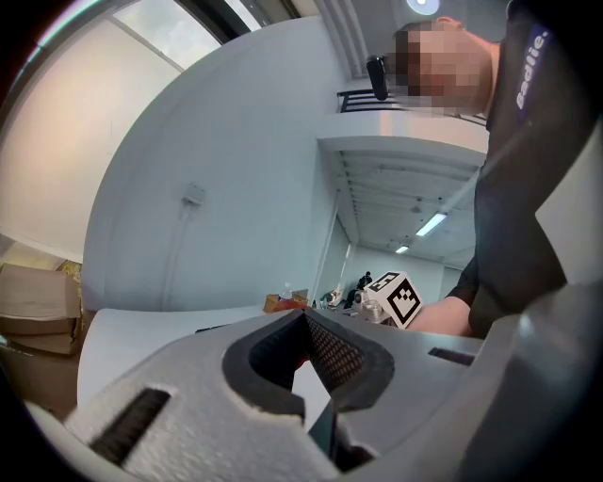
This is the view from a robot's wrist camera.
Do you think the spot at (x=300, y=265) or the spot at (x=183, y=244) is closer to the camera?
The spot at (x=183, y=244)
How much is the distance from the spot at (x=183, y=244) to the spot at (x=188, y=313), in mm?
About 294mm
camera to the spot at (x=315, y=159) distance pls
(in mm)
About 1417mm
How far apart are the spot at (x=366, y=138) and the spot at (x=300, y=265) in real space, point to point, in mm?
About 1489mm
